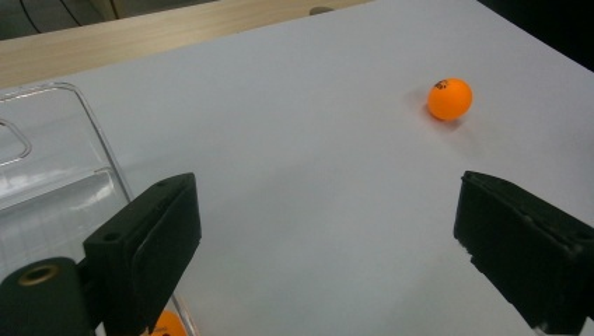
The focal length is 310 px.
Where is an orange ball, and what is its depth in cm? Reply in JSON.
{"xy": [450, 94], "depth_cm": 28.2}
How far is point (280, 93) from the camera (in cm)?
29.4
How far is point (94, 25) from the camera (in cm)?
33.5
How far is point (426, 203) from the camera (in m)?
0.249
